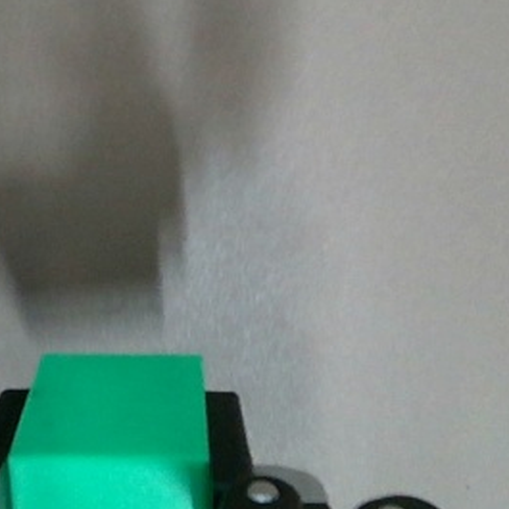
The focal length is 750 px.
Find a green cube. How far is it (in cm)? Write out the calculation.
Location: (114, 494)
Edge pixels: (10, 484), (212, 484)
Apparent size = 212 - 10 = 202 px
Actual size ≈ 3.5 cm
Depth = focal length · actual size / apparent size = 750 · 3.5 / 202 = 13.0 cm
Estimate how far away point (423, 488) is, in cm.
23.4
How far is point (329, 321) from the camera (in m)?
0.204
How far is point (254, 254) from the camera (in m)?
0.193
